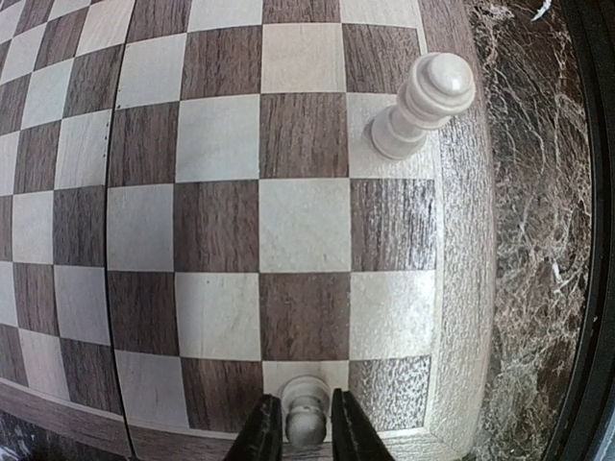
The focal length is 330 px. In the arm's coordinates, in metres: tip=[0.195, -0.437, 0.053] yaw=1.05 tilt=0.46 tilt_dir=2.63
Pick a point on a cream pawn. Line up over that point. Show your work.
Cream pawn: pixel (306, 415)
Where the gripper would land: (307, 406)
Error right in the picture ≈ -0.001 m
Error up in the picture ≈ 0.003 m
Picture right, in the arm's axes = (cos(yaw), sin(yaw)) = (cos(1.05), sin(1.05)) = (0.498, 0.867)
Picture up, in the arm's axes = (-sin(yaw), cos(yaw)) = (-0.867, 0.498)
Move = error right × picture right + error up × picture up = -0.001 × (0.498, 0.867) + 0.003 × (-0.867, 0.498) = (-0.003, 0.001) m
Goal = tip + move = (0.195, -0.437) + (-0.003, 0.001) = (0.192, -0.436) m
Distance to move = √((-0.003)² + 0.001²) = 0.003 m
Lined up before moving (within 0.02 m)? 0.003 < 0.02, so yes
